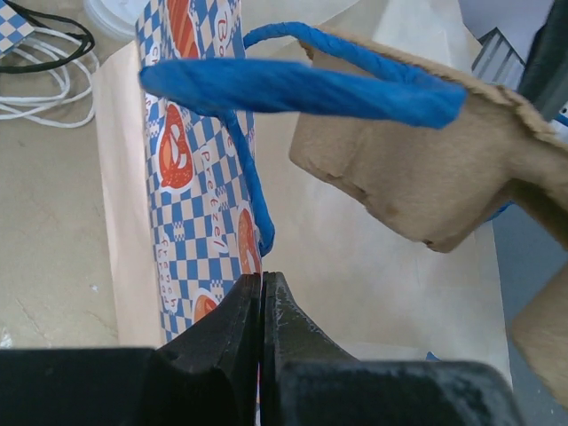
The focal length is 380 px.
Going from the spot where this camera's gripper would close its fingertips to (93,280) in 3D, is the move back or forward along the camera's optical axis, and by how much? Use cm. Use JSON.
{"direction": "forward", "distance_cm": 22.7}

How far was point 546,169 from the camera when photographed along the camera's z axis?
0.097 metres

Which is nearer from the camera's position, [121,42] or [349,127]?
[349,127]

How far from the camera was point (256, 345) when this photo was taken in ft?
0.319

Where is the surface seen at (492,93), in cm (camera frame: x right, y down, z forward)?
(5.0, -2.9, 9.2)

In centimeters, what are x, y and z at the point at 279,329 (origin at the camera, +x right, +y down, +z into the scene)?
(-0.1, 2.7, 8.7)

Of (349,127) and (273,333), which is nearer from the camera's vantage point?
(273,333)

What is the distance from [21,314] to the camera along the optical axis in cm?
34.6

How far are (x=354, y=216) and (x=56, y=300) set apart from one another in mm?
341

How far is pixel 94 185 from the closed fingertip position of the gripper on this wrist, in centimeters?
30.9

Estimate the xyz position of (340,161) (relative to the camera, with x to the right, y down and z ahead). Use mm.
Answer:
(20, -18, 136)

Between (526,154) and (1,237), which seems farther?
(1,237)

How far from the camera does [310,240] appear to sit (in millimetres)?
470

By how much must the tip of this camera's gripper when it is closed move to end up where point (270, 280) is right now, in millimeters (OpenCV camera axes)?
(3, -3, -17)

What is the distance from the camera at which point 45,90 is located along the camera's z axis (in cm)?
38.2

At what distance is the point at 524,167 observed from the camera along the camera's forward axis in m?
0.099

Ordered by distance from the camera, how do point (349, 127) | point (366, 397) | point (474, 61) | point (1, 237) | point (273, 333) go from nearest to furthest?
point (366, 397) < point (273, 333) < point (349, 127) < point (1, 237) < point (474, 61)

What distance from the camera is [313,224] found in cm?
47.6

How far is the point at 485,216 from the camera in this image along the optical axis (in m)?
0.117

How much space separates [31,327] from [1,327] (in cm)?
2.3

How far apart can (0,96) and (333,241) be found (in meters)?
0.382

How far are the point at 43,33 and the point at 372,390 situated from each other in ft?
1.580

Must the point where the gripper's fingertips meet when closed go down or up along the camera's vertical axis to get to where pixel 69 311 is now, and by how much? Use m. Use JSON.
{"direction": "down", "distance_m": 0.068}

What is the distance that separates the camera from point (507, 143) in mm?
98

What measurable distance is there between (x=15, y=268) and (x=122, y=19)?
0.271 meters

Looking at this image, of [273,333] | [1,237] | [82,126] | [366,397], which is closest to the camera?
[366,397]
